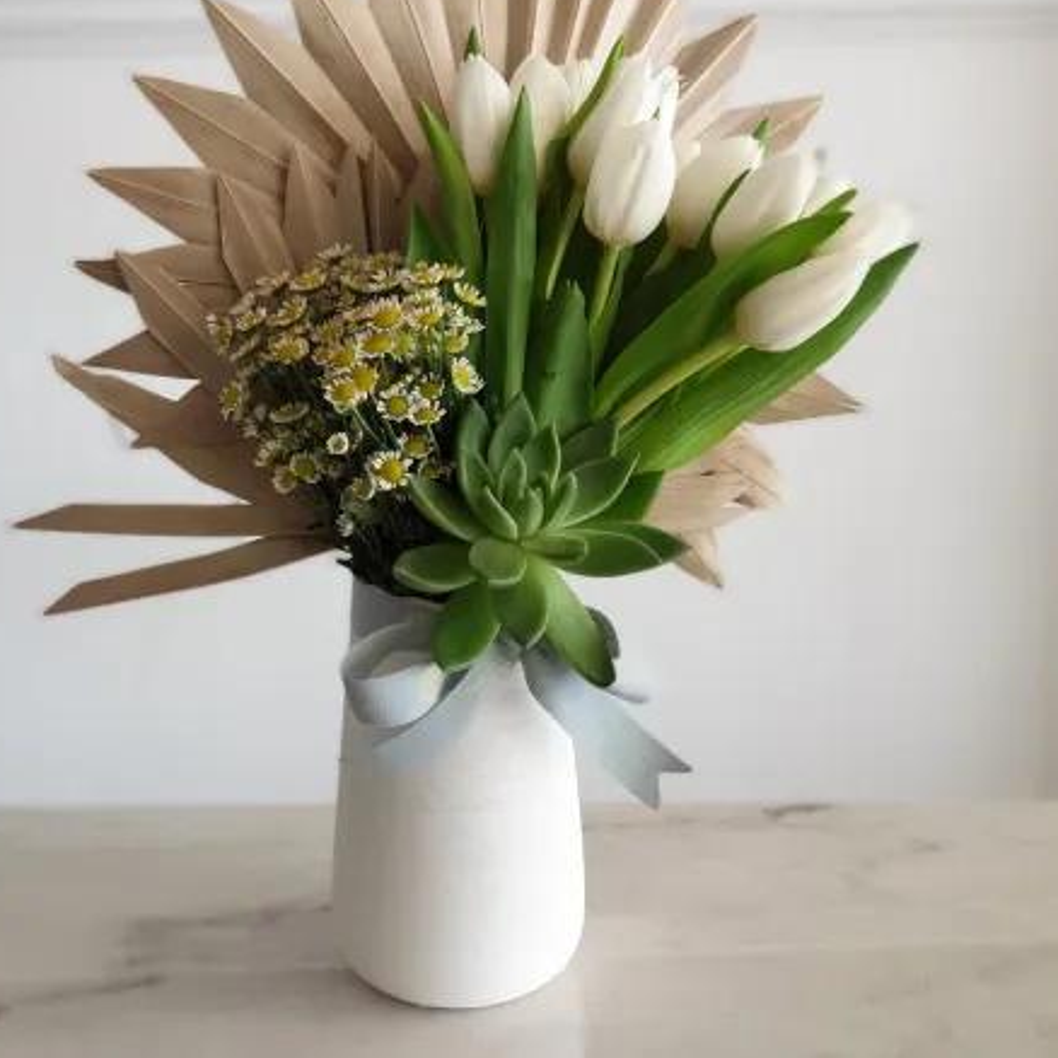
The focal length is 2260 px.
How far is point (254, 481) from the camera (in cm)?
101.9
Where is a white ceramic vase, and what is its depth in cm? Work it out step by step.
Location: (460, 844)
Edge pixels: (421, 607), (464, 1003)
Size in the image = √((464 − 421)² + (1003 − 607)²) = 398 px
Physical size ≈ 17.8 cm
Distance from the camera = focal length × physical size / size in the image = 2260 × 17.8 / 398 = 101.1 cm
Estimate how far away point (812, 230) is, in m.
0.920
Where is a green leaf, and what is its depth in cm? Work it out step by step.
Location: (510, 259)
Edge pixels: (501, 404), (525, 95)
Size in the image = √((525 − 501)² + (404 − 95)²) = 310 px
Physical size ≈ 13.1 cm
Distance from the camera = focal length × physical size / size in the image = 2260 × 13.1 / 310 = 95.5 cm
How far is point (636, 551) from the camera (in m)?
0.933
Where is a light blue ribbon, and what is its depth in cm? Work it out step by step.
Location: (559, 689)
Edge pixels: (341, 667), (687, 766)
Size in the image = √((687 − 341)² + (766 − 667)²) = 360 px
Physical size ≈ 15.4 cm
Distance from the camera = focal length × physical size / size in the image = 2260 × 15.4 / 360 = 96.7 cm
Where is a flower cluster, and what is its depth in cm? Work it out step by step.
Location: (351, 378)
Edge pixels: (293, 491), (402, 257)
Size in the image = √((402 − 293)² + (491 − 257)²) = 258 px
Physical size ≈ 10.7 cm
Distance from the camera = focal length × physical size / size in the image = 2260 × 10.7 / 258 = 93.7 cm
